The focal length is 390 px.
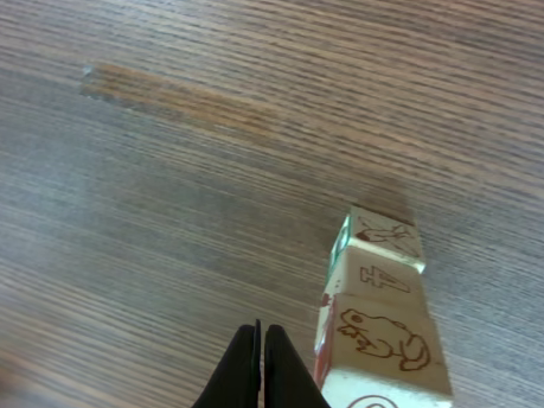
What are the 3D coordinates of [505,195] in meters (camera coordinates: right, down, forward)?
(0.094, -0.004, 0.157)

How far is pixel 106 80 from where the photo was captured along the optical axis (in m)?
0.17

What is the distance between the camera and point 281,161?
6.70 inches

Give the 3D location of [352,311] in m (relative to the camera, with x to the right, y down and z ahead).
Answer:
(0.024, 0.032, 0.115)

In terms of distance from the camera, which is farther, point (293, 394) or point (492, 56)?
point (492, 56)

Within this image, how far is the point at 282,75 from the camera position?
0.506 ft

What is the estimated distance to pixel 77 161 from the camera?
7.56 inches

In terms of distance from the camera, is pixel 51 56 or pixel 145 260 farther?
pixel 145 260

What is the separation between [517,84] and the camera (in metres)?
0.14

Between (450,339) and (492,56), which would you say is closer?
(492,56)

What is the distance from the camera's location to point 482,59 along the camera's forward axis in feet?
0.45

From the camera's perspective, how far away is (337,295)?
0.398ft

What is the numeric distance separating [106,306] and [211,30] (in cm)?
17.4

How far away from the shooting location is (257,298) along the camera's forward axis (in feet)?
0.68

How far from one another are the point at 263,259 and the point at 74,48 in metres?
0.13

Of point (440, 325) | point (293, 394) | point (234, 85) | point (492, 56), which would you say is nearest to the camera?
point (293, 394)

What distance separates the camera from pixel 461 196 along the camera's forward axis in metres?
0.16

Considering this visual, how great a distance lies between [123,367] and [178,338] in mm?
56

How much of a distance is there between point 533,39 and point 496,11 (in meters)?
0.02

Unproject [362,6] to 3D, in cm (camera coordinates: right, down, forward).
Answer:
(3.2, -7.1, 13.8)

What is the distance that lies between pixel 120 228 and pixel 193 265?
44mm

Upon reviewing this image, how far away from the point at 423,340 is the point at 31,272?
0.23 metres

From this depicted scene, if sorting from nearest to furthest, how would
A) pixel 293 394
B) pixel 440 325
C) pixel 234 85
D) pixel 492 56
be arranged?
pixel 293 394 < pixel 492 56 < pixel 234 85 < pixel 440 325
